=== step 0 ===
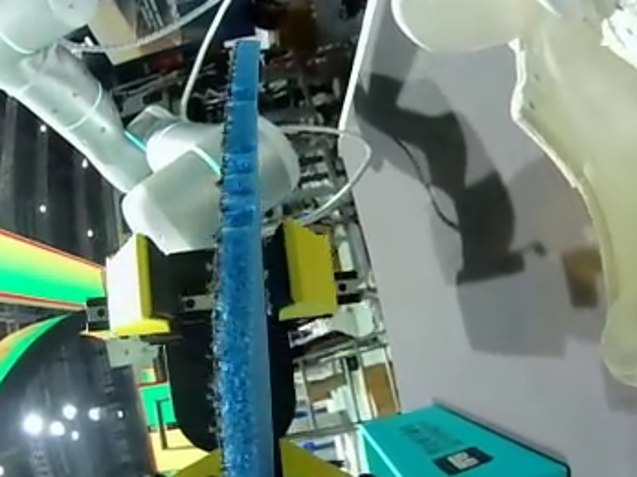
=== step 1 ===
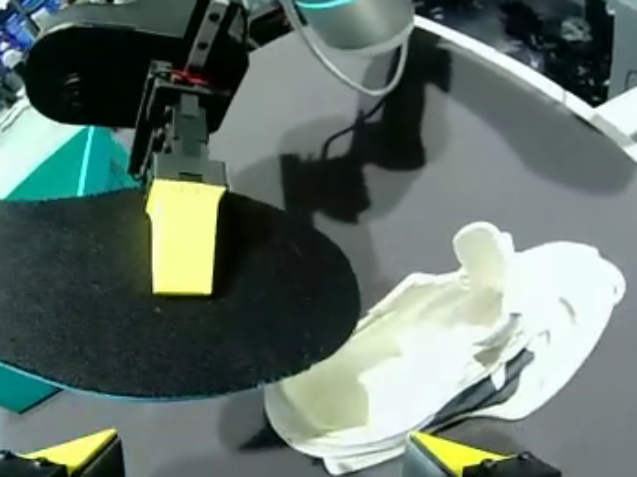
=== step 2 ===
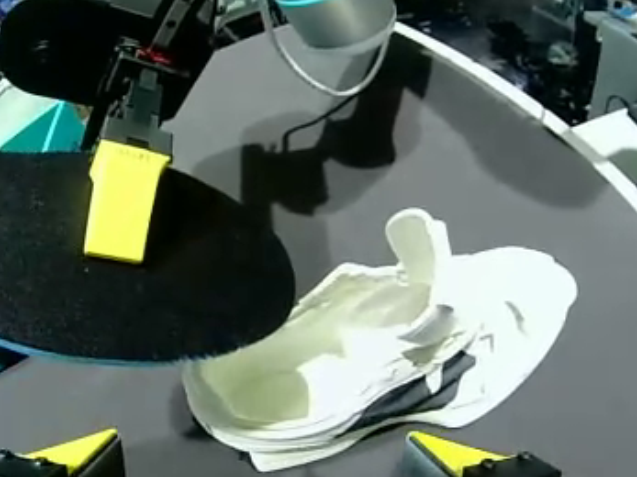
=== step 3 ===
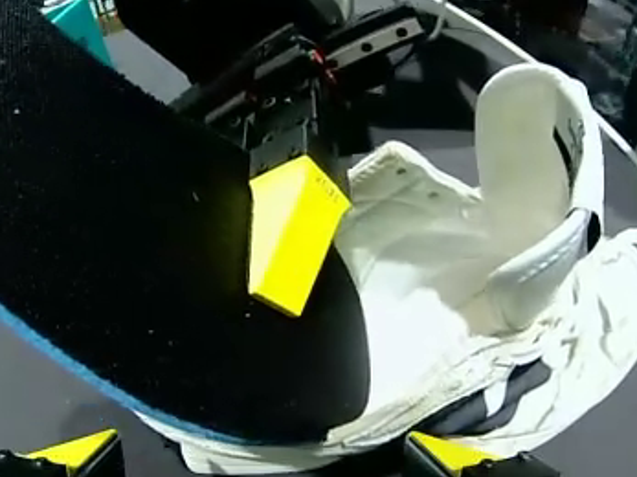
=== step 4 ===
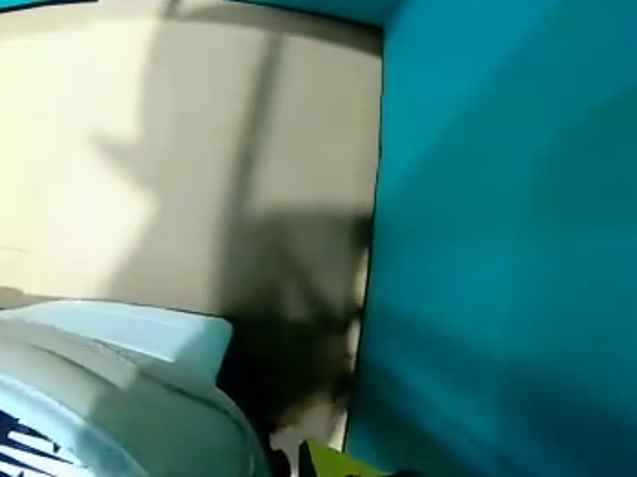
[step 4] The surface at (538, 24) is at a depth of 7 centimeters.
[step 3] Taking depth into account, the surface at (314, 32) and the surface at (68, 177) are 12 centimeters apart.
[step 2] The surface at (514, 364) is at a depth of 24 centimeters.
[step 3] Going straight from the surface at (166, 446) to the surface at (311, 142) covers 17 centimeters.
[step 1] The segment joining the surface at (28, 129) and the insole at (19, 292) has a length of 547 centimeters.
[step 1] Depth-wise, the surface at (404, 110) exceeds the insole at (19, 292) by 42 centimeters.
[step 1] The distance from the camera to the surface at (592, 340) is 23 centimeters.
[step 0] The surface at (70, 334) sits 451 centimeters from the camera.
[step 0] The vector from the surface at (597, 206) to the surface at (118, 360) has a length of 734 centimeters.
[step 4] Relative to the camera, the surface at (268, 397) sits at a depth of 15 centimeters.
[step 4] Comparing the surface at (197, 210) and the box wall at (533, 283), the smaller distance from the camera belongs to the box wall at (533, 283).
